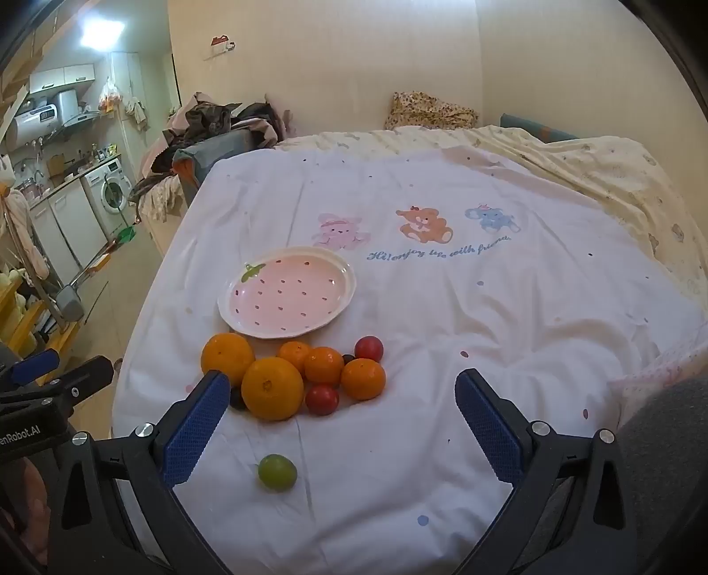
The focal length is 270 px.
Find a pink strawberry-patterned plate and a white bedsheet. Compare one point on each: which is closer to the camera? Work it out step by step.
Pink strawberry-patterned plate: pixel (288, 292), depth ≈ 40.3 cm
White bedsheet: pixel (552, 302), depth ≈ 29.8 cm
Depths: 29.8 < 40.3
Answer: white bedsheet
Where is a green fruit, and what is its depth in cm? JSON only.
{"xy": [276, 470], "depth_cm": 17.7}
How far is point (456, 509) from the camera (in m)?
0.155
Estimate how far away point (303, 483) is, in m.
0.184
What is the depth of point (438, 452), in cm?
19.6
